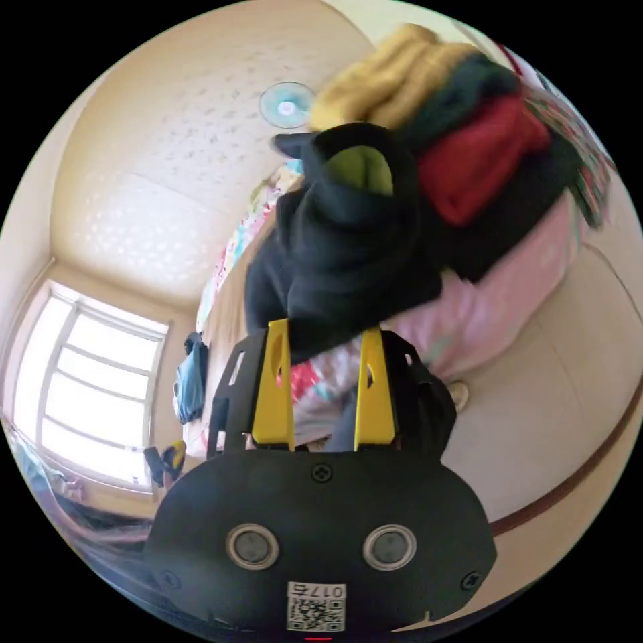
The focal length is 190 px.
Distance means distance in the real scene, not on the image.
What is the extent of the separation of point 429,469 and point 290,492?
0.138ft

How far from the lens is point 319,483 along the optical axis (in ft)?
0.14

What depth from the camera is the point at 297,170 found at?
0.83m

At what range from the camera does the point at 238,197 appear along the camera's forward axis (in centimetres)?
138.1

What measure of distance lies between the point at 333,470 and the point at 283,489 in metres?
0.01

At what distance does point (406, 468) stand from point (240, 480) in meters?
0.05

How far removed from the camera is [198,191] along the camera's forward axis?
47.85 inches

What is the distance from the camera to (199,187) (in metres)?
1.19

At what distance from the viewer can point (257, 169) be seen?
3.987ft

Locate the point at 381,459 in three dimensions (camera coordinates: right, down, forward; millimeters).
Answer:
(18, 39, 46)

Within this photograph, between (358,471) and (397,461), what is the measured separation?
0.01 meters

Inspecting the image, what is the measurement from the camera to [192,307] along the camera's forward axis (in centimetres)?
217.3

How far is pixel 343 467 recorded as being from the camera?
4.5cm

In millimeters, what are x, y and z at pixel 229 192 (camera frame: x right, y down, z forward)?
(-846, -1235, 1317)

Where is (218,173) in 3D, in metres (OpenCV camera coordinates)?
(-0.905, -1.349, 1.150)

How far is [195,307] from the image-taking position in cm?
218.2
